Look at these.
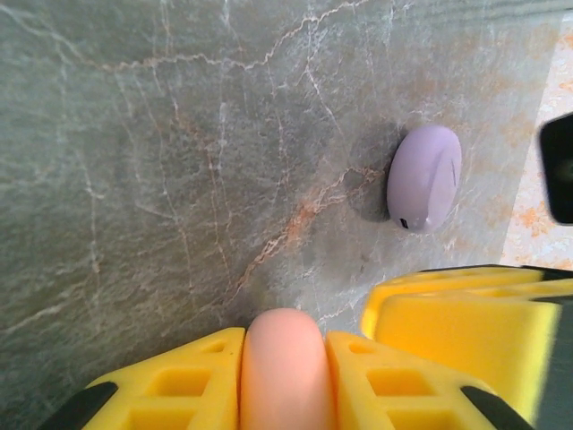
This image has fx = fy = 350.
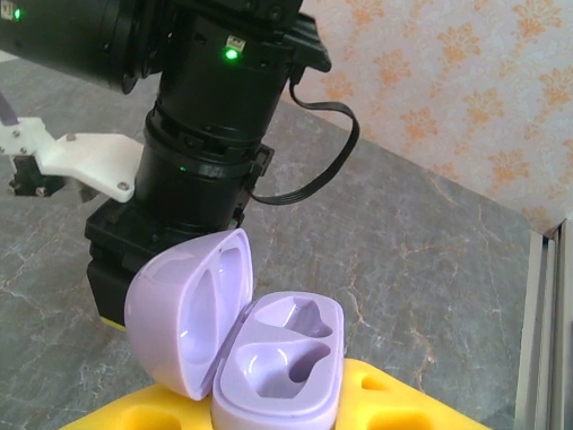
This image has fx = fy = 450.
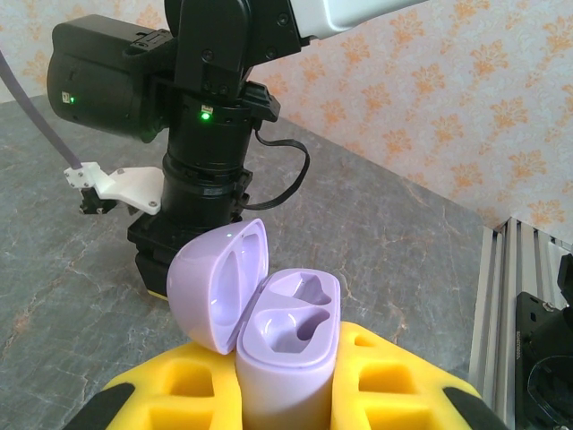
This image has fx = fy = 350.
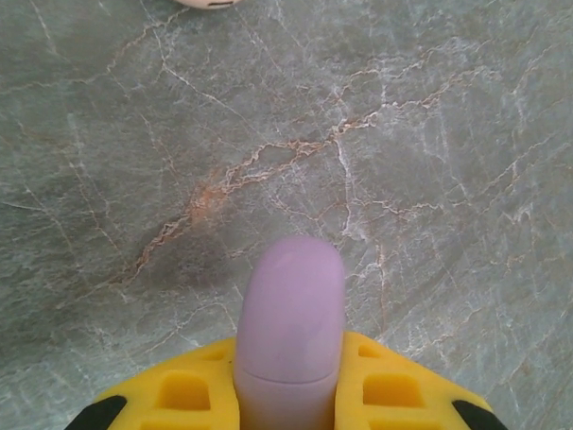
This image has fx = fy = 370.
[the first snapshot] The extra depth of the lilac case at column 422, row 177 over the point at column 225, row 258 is 5 centimeters.
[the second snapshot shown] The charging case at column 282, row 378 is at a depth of 8 centimeters.
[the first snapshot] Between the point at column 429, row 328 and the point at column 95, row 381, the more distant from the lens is the point at column 429, row 328.
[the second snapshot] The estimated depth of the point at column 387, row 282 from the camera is 44 centimeters.
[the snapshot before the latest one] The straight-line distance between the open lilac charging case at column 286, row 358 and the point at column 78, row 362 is 28 centimeters.
